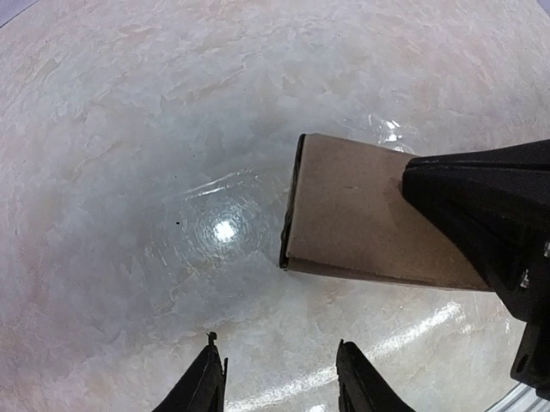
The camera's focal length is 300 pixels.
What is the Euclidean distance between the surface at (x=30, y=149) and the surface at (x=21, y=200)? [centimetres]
5.4 cm

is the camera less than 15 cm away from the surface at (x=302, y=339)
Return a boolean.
False

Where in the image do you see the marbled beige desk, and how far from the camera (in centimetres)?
(x=129, y=129), 24.3 cm

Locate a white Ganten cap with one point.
White Ganten cap not found

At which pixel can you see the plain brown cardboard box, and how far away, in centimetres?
(x=361, y=215), 11.4 cm

